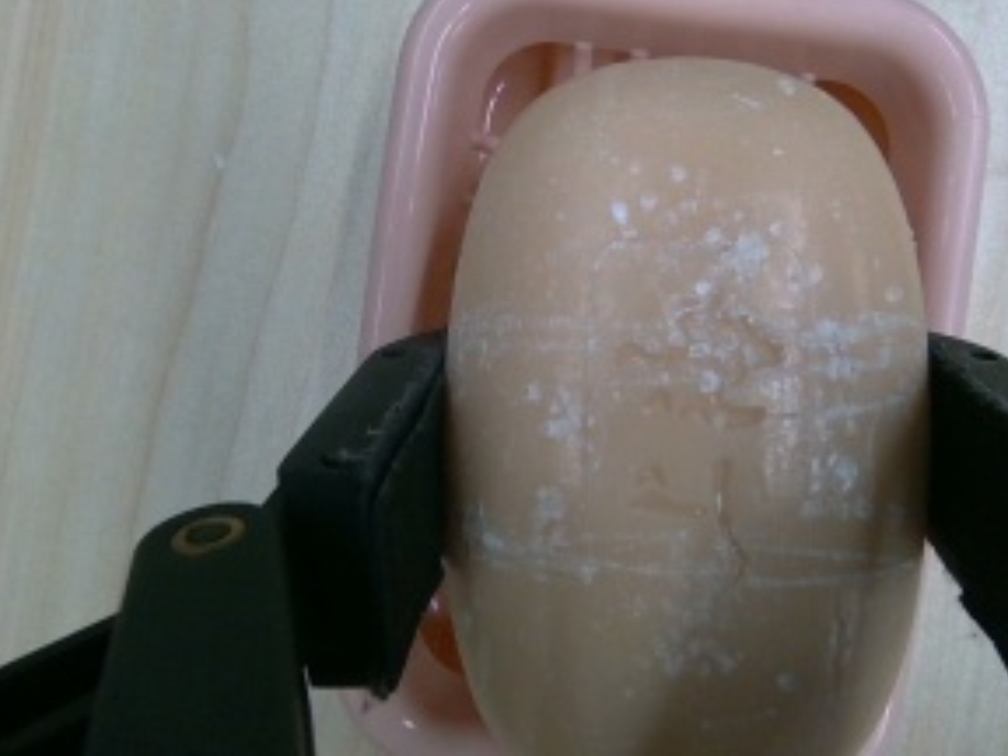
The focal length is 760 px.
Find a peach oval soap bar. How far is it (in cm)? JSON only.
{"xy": [687, 330], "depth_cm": 7.4}
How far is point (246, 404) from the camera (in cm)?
14.1
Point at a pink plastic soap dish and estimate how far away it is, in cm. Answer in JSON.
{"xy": [547, 12], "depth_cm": 11.3}
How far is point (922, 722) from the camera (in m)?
0.144
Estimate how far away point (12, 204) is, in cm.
13.9
